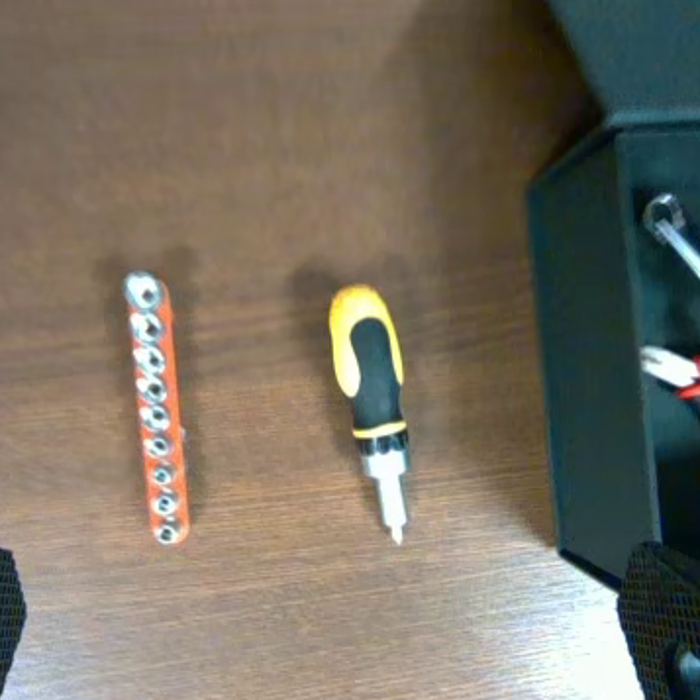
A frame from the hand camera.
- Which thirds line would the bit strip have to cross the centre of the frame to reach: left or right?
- right
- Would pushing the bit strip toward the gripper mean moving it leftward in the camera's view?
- no
